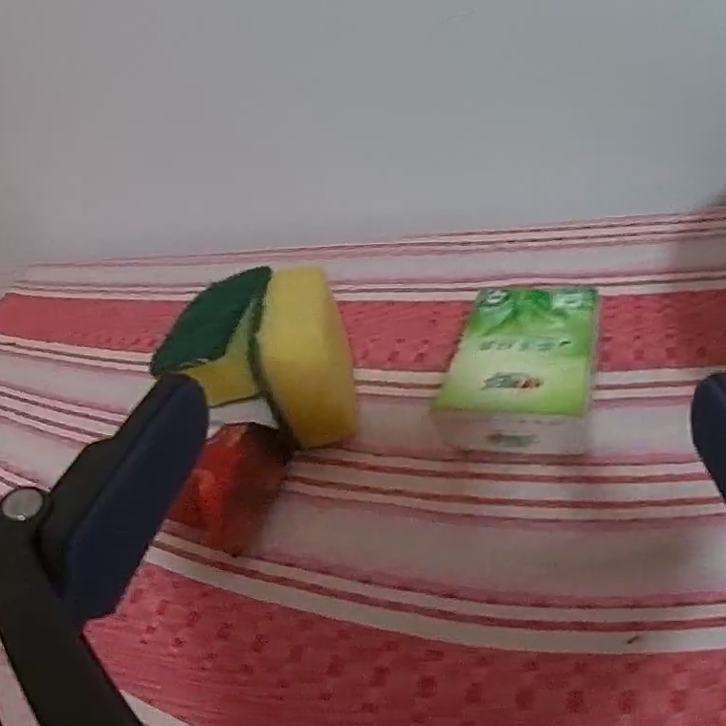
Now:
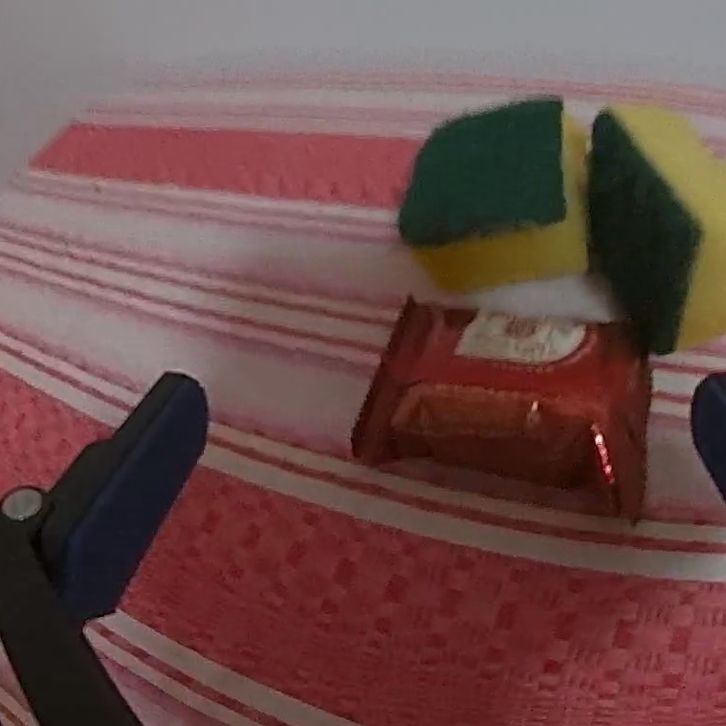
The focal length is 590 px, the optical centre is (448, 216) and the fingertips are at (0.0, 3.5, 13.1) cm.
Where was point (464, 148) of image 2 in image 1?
[201, 308]
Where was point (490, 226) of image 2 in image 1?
[185, 363]
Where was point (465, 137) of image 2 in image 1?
[206, 299]
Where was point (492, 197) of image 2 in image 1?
[191, 343]
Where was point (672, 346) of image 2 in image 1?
[300, 445]
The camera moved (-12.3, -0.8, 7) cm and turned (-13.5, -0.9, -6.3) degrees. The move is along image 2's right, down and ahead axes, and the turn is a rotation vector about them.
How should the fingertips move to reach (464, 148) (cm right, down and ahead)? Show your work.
In image 1: (201, 308)
Lens distortion: too large to triangulate
Estimated depth ~ 19.8 cm
Right of the camera = (x - centre x) * depth / focal length = (464 - 448) * 19.8 / 590 = 0.5 cm
Down from the camera = (y - centre y) * depth / focal length = (148 - 216) * 19.8 / 590 = -2.3 cm
Offset = (right, down, depth) - fingertips = (0.5, -2.3, 19.8) - (0.0, 3.5, 13.1) = (0.5, -5.8, 6.7) cm
Would closing now pinch that exact spot? no
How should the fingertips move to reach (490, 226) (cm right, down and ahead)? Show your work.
In image 1: (185, 363)
Lens distortion: too large to triangulate
Estimated depth ~ 16.8 cm
Right of the camera = (x - centre x) * depth / focal length = (490 - 448) * 16.8 / 590 = 1.2 cm
Down from the camera = (y - centre y) * depth / focal length = (226 - 216) * 16.8 / 590 = 0.3 cm
Offset = (right, down, depth) - fingertips = (1.2, 0.3, 16.8) - (0.0, 3.5, 13.1) = (1.2, -3.2, 3.7) cm
Would closing now pinch that exact spot? no
